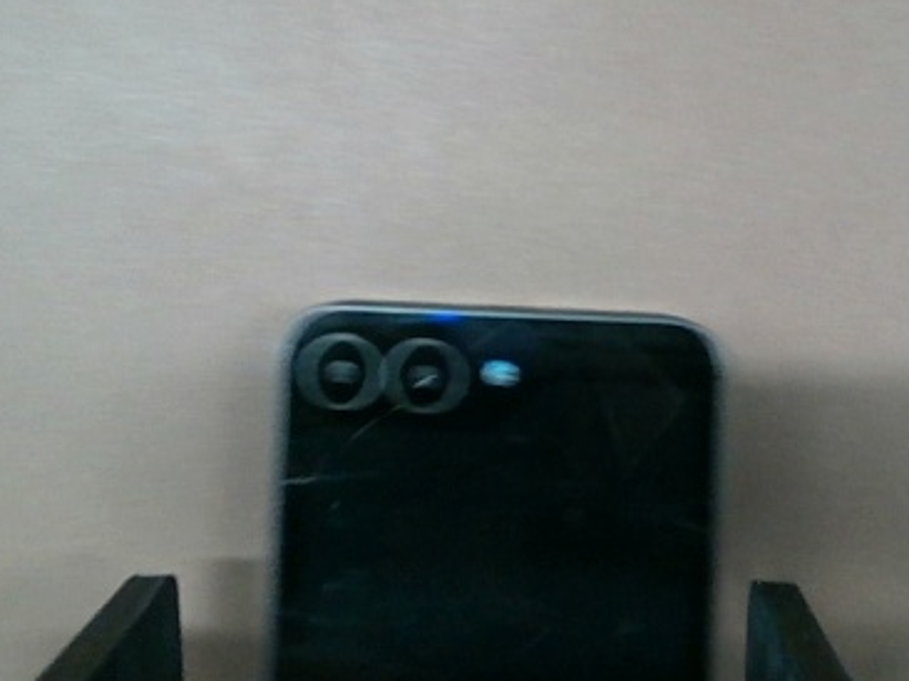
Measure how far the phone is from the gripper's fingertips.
1.7cm
